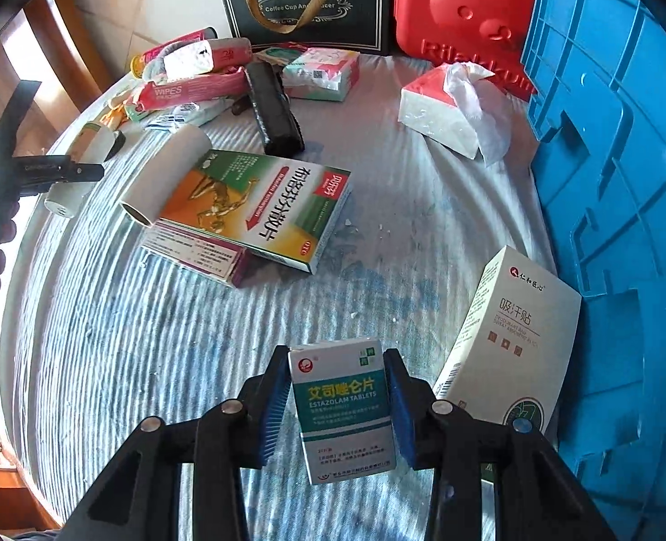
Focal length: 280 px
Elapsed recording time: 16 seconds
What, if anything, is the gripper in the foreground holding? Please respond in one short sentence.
The gripper is holding a small white and green box labelled Estazolam Tablets.
How far is point (333, 233) from point (323, 510), in mm? Roughly is fine.
197
What distance separates point (260, 266) from the white upright box at (515, 335), in mm? Roughly is fine.
176
distance camera the white upright box at (515, 335)
Give it in mm. Roughly is fine.
131
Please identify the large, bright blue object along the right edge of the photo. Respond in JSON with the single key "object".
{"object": "plastic crate"}
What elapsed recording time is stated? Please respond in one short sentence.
The stated elapsed recording time is 16 seconds.
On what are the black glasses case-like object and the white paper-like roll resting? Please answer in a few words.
On a striped, light-coloured cloth
